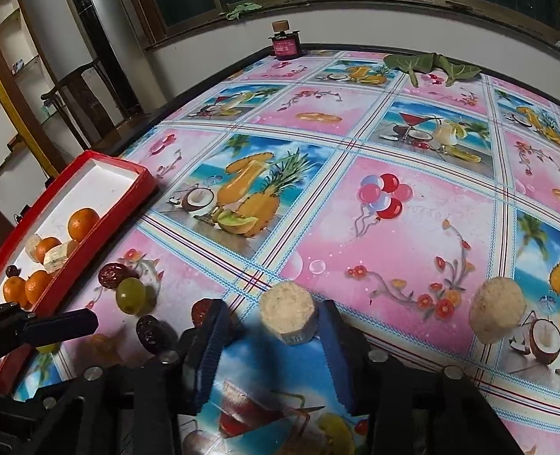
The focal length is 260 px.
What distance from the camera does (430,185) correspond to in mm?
181

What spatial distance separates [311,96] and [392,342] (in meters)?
0.31

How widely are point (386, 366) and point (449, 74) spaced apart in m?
0.46

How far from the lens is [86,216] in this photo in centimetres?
20.4

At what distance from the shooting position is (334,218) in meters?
0.18

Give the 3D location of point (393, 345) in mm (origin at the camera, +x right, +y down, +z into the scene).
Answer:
(60, 60, 118)

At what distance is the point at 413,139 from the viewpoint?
0.727 feet

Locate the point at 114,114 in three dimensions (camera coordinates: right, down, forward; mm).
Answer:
(-1133, -800, 1446)

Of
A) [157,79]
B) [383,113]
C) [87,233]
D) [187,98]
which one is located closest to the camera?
[87,233]

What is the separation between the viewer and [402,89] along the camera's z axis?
30.1 centimetres

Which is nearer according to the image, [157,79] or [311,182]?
[311,182]

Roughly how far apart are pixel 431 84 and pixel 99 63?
189.1 cm

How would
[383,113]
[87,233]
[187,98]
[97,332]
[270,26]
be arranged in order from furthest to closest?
[270,26] → [187,98] → [383,113] → [87,233] → [97,332]

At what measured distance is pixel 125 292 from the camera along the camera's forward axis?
152 mm

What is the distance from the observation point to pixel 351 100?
0.30m

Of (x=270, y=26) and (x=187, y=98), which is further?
(x=270, y=26)

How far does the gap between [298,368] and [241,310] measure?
49 mm

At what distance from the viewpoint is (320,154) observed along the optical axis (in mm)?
230

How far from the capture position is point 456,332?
112 millimetres

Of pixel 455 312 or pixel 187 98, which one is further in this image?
pixel 187 98

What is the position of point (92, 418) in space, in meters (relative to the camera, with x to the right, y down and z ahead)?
(-0.048, 0.049, 0.041)

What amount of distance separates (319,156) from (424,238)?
11.8 centimetres

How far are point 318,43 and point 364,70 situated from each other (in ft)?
0.86
